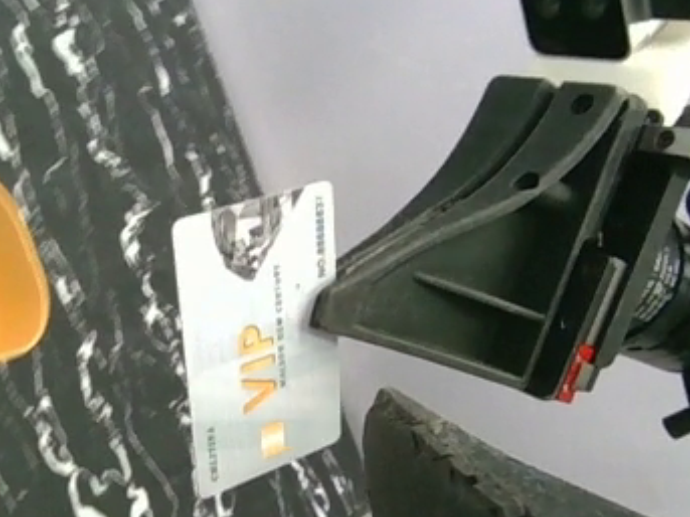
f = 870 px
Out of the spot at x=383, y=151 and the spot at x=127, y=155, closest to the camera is the spot at x=127, y=155.
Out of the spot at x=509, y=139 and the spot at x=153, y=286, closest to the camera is the spot at x=509, y=139.
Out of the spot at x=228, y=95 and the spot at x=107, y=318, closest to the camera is the spot at x=107, y=318.
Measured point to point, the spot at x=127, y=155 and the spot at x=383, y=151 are 28.5 cm apart.
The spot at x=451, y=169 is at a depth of 30.5 cm.
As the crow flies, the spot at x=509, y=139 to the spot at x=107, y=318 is 32.4 cm.
